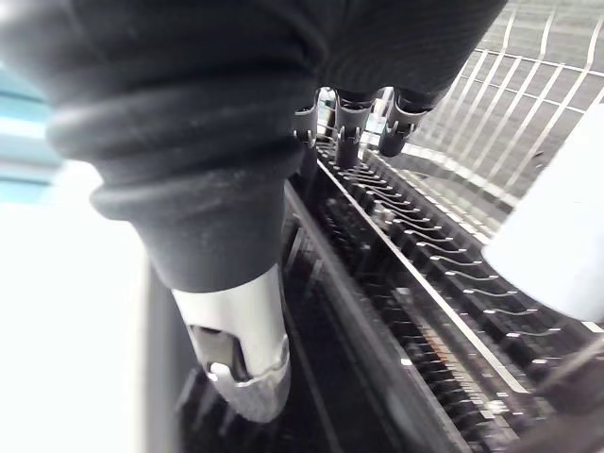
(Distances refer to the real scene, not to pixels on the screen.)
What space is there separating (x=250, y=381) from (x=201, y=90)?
0.062 m

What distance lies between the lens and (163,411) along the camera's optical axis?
0.110 metres

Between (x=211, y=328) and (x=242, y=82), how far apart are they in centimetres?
4.9

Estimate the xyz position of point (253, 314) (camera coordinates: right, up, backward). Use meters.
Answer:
(-0.009, -0.017, -0.065)

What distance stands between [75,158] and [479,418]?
150mm

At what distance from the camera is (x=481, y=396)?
0.378 feet

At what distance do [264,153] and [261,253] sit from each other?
21 mm

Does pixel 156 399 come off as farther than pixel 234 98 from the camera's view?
Yes

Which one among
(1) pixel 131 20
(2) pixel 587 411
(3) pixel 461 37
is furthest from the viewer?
(2) pixel 587 411

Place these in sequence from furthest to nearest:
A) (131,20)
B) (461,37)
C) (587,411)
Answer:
(587,411), (461,37), (131,20)

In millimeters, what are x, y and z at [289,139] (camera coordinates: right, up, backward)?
(-1, 19, -56)

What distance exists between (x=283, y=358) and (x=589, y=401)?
12.2 cm

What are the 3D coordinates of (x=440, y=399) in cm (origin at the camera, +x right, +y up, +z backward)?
(5.9, -6.6, -11.8)

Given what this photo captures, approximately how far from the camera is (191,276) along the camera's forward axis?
0.190 ft

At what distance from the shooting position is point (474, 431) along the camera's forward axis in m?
0.108

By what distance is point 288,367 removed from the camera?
0.076m

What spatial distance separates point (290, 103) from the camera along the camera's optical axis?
0.054 m

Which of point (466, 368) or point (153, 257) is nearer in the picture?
point (153, 257)

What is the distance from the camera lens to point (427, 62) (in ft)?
0.227

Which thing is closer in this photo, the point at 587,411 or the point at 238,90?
the point at 238,90

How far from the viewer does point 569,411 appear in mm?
104

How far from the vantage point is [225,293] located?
0.198 ft

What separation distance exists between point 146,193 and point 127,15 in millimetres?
25
